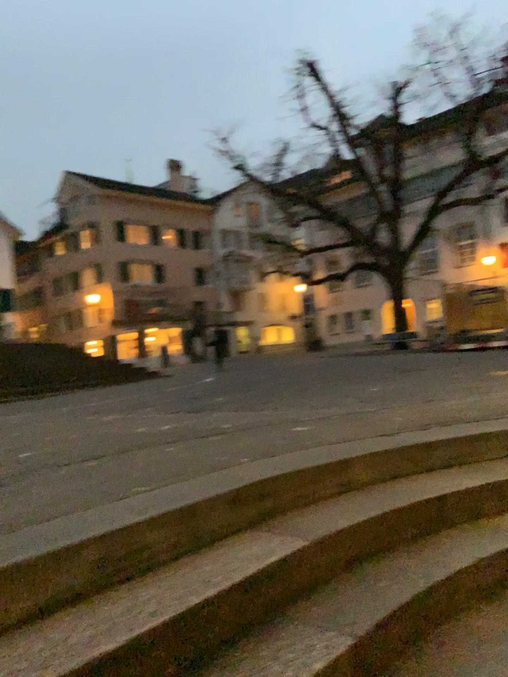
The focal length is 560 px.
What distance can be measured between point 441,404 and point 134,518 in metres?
3.15

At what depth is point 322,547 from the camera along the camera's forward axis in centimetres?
205

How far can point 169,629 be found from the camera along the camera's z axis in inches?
59.2

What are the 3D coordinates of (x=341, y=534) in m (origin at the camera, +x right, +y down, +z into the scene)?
(0.33, 0.76, 2.10)

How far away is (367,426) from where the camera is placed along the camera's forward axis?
3.67 metres

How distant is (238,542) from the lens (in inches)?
79.5

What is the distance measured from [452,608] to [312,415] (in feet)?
8.75

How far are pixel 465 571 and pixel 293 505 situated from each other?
2.32 feet

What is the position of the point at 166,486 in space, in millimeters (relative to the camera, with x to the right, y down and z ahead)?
(-339, 612, 2223)

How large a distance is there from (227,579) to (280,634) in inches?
8.8

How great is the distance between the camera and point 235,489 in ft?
7.00

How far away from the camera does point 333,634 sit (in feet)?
5.44

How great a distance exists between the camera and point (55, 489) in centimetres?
240

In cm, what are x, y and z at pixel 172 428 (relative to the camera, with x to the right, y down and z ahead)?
(-64, 78, 450)

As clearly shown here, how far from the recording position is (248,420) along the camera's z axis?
460 centimetres

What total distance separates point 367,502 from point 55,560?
53.6 inches

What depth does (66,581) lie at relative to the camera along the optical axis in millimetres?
1567
